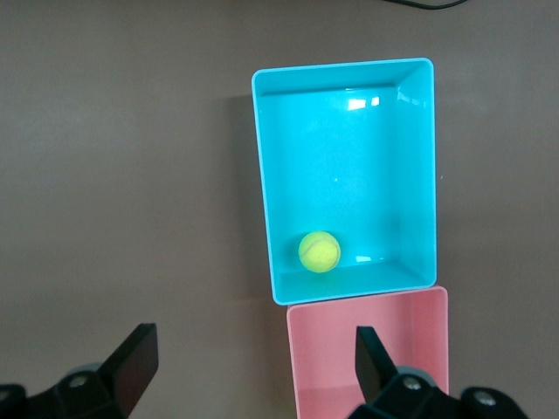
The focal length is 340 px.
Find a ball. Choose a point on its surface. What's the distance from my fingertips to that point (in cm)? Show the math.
Where the fingertips would meet: at (259, 333), depth ≈ 16.4 cm
Ball: at (318, 251), depth ≈ 50.8 cm
Forward = object depth - fingertip depth = 50.8 - 16.4 = 34.4 cm
Right of the fingertips ≈ 6.6 cm
Down from the fingertips ≈ 0.2 cm
Straight-line distance = √(forward² + right² + down²) = √(34.4² + 6.6² + 0.2²) = 35.0 cm
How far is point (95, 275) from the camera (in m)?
0.550
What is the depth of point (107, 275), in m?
0.551
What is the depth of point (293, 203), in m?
0.554
